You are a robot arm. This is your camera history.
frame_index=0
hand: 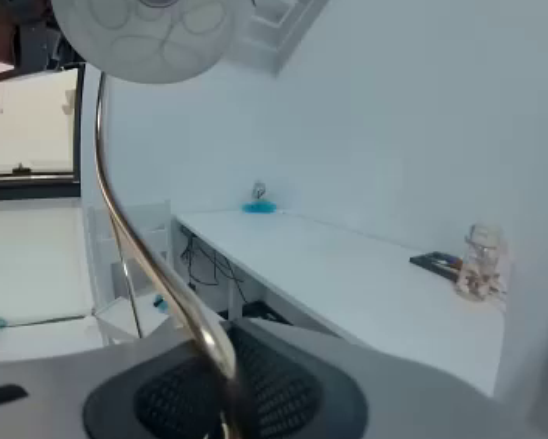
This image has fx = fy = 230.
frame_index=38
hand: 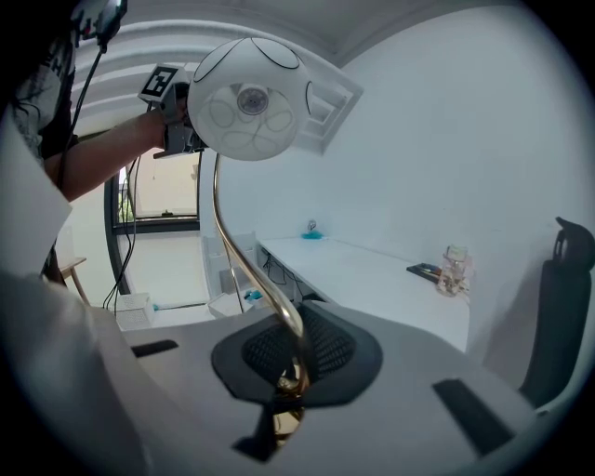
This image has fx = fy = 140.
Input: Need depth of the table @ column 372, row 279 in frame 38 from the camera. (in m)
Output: The distance from the camera to the table @ column 372, row 279 in frame 38 comes out to 0.487 m.
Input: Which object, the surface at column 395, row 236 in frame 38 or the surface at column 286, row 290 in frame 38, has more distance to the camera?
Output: Between the surface at column 395, row 236 in frame 38 and the surface at column 286, row 290 in frame 38, the object deeper in the scene is the surface at column 286, row 290 in frame 38.
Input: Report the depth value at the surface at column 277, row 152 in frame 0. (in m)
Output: The camera is separated from the surface at column 277, row 152 in frame 0 by 1.332 m.
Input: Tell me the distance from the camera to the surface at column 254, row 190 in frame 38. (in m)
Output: The scene depth at the surface at column 254, row 190 in frame 38 is 0.996 m.
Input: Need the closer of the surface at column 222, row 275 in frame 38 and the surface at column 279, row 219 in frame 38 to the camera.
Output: Looking at the surface at column 222, row 275 in frame 38 and the surface at column 279, row 219 in frame 38, what sits nearer the lens is the surface at column 222, row 275 in frame 38.
